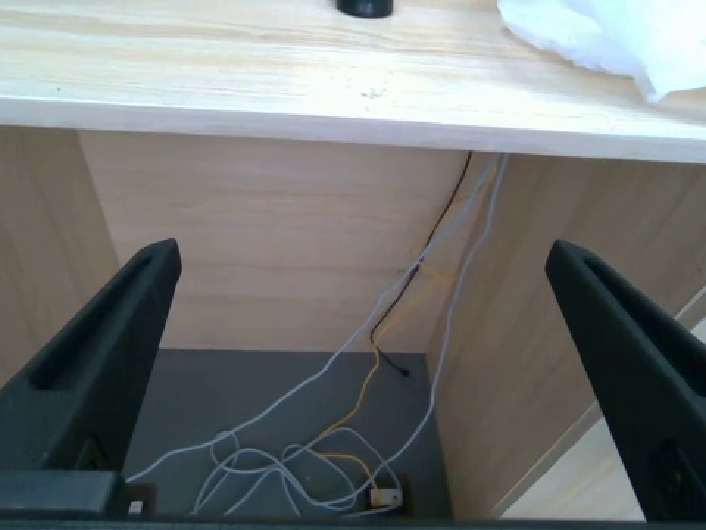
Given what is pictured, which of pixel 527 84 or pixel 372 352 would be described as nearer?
pixel 527 84

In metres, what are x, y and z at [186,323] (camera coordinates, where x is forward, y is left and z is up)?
(1.139, 0.398, -0.140)

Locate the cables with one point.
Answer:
(347, 440)

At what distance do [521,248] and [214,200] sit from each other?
0.544 m

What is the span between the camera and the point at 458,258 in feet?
3.367

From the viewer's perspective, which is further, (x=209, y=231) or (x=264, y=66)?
(x=209, y=231)

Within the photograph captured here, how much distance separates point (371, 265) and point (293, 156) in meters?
0.305

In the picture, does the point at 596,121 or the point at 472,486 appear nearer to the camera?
the point at 596,121

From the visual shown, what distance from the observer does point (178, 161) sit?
2.731 ft

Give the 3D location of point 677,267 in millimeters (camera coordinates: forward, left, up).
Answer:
(484, -314, -2)

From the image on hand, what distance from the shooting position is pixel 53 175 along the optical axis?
0.719 meters

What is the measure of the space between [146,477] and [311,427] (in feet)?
1.215

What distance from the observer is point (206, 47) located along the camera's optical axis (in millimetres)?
329

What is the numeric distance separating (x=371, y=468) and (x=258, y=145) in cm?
72.9

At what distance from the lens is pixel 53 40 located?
318 mm

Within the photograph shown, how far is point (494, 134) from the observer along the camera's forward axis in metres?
0.284

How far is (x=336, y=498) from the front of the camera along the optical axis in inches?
40.34

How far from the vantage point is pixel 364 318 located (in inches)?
45.78
